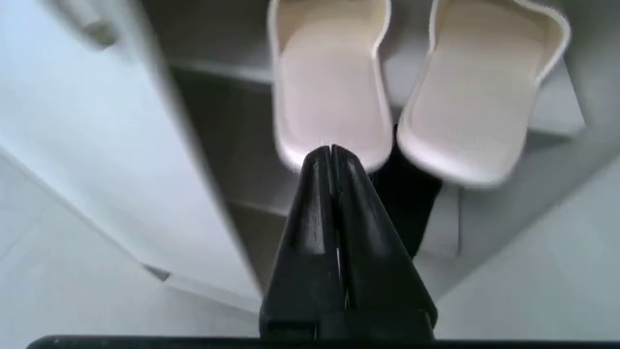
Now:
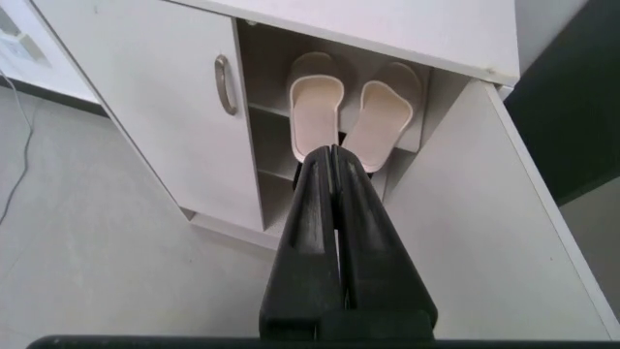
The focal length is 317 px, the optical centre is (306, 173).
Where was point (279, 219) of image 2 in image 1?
hidden
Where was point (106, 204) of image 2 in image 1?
[61, 258]
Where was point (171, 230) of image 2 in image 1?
[140, 292]
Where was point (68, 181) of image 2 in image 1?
[20, 230]
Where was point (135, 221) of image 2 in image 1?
[94, 281]
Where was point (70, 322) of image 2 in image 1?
out of view
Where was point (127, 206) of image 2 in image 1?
[87, 259]
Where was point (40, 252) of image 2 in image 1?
out of view
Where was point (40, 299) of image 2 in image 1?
out of view
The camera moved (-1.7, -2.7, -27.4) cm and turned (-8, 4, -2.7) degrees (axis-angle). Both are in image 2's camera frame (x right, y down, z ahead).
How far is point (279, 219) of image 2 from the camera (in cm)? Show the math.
Match in image 1: hidden, so can't triangulate
Estimated depth ~ 91.2 cm
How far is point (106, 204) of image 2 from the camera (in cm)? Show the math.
Match in image 1: (61, 258)
Lens distortion: small
Corrected for the turn = (61, 258) rotated by (8, -4, 2.7) degrees = (28, 203)
Parallax in x = 28 - 106 = -78 px
Pixels from centre = 28 - 306 = -278 px
Depth = (focal length * move right - pixels from centre * move ahead) / parallax = (317 * (-1.7) - (-278) * (-27.4)) / (-78) = (-538.9 - 7617.2) / (-78) = -8156.1 / (-78) = 104.6 cm
